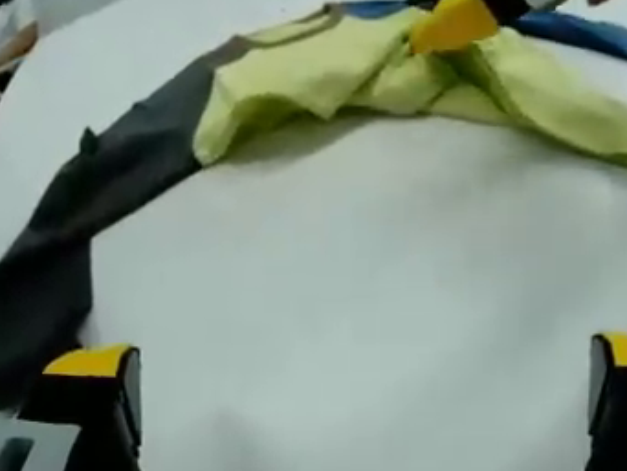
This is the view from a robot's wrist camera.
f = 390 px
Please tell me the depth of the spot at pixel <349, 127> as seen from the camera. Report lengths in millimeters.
264 mm.

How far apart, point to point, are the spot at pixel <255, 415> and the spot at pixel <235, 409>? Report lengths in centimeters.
0.9 cm.

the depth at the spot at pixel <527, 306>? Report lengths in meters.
0.159 m.

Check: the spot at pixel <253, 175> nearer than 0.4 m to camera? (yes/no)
Yes.

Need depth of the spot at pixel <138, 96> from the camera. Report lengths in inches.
14.1 in.

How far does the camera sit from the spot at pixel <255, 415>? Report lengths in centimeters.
15.3 cm.

